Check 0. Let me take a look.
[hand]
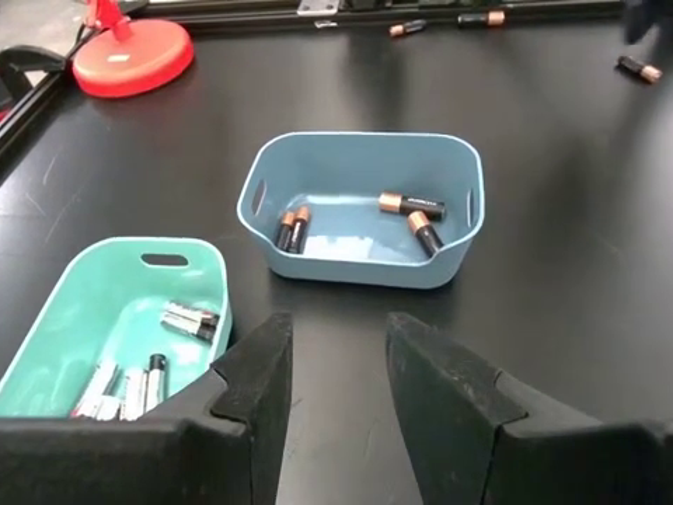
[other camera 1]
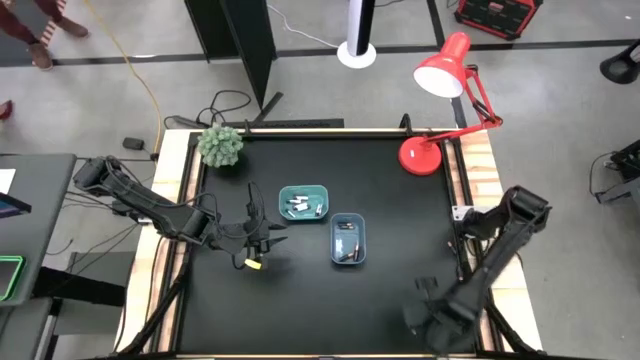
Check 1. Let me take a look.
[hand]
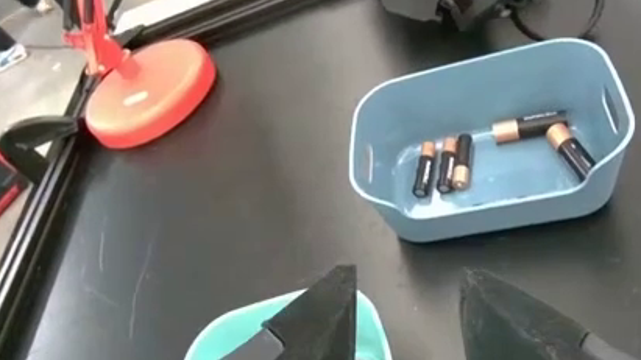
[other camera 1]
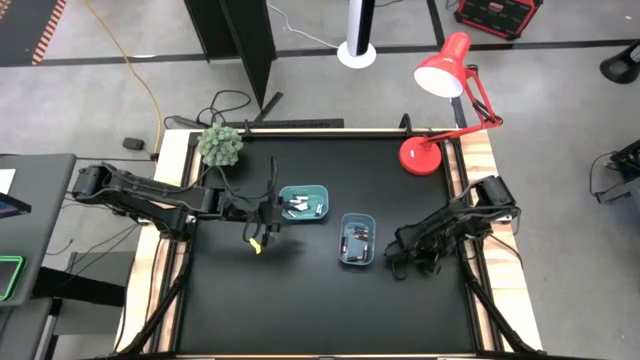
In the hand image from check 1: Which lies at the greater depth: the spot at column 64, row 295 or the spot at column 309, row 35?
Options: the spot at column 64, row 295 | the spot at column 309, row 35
the spot at column 309, row 35
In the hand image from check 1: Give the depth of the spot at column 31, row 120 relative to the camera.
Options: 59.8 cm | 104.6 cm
59.8 cm
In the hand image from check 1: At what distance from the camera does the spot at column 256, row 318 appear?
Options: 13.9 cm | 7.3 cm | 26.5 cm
26.5 cm
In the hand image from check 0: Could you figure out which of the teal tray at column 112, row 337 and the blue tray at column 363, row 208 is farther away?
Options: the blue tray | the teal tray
the blue tray
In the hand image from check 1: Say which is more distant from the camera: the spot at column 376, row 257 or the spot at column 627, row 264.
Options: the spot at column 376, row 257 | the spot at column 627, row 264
the spot at column 376, row 257
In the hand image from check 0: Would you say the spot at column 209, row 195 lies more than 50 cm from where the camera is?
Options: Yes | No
No
